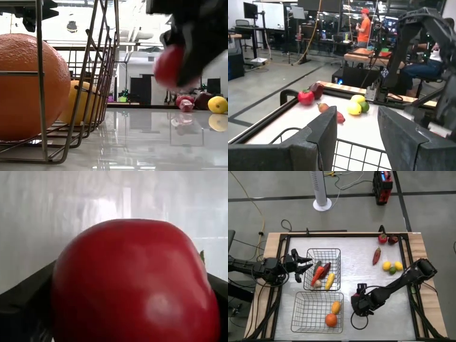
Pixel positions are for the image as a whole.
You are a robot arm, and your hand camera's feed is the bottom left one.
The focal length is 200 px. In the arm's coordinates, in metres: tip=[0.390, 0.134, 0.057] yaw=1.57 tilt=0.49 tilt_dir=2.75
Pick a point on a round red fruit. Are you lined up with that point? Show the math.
Round red fruit: at (136, 282)
Spot straight below the gripper: (118, 268)
Offset right in the picture ≈ -0.010 m (as if seen from straight overhead; perspective puts the point's pixel right of the landing spot)
Offset up in the picture ≈ 0.000 m
Picture right, in the arm's axes = (cos(yaw), sin(yaw)) = (cos(1.57), sin(1.57)) = (0.001, 1.000)
Picture up, in the arm's axes = (-sin(yaw), cos(yaw)) = (-1.000, 0.001)
Move = offset right × picture right + offset up × picture up = -0.010 × (0.001, 1.000) + 0.000 × (-1.000, 0.001) = (0.000, -0.010) m
Goal = tip + move = (0.390, 0.134) + (0.000, -0.010) = (0.390, 0.124) m
Distance to move = √(0.000² + (-0.010)²) = 0.010 m
Lined up (within 0.02 m)? 0.010 < 0.02, so yes
